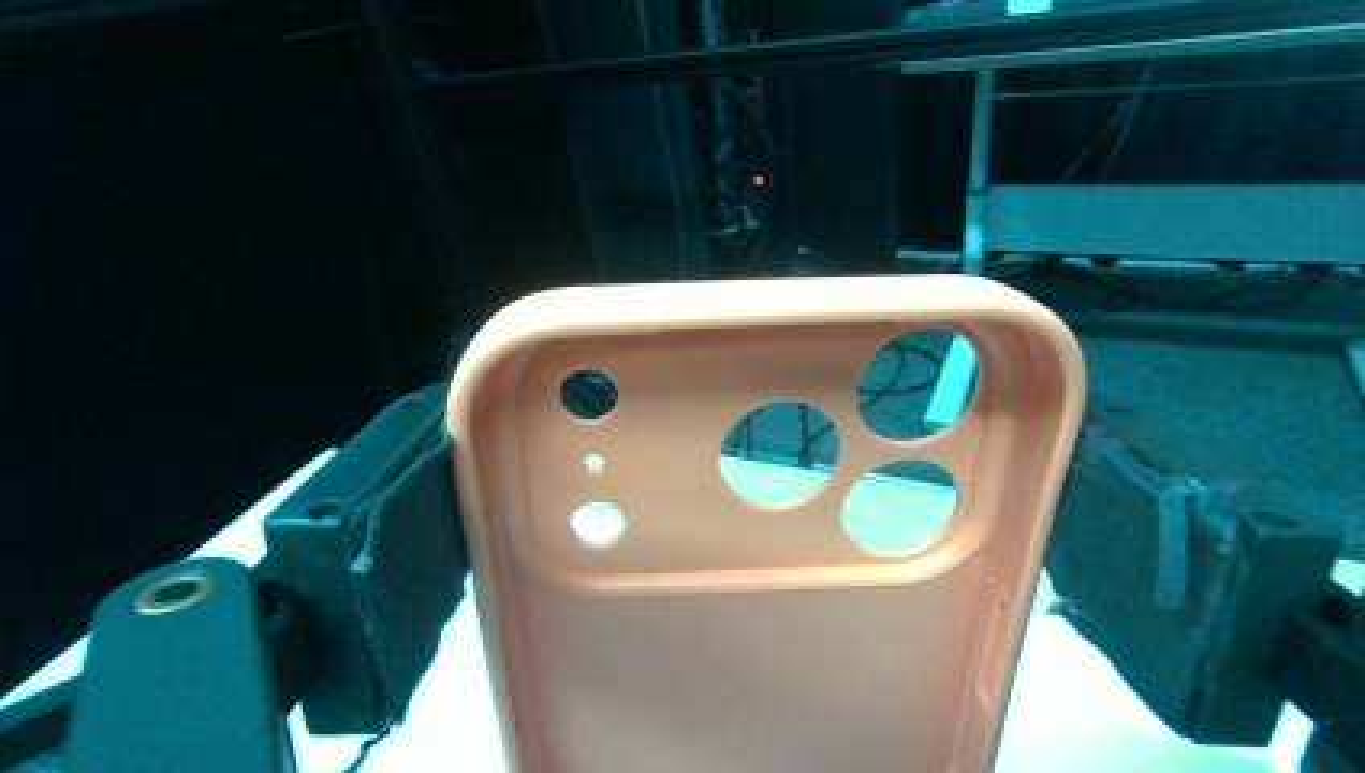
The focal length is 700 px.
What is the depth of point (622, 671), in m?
0.10
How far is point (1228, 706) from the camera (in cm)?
6.8
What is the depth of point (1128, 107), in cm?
153.8
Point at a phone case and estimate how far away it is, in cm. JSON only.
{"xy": [713, 639], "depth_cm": 10.2}
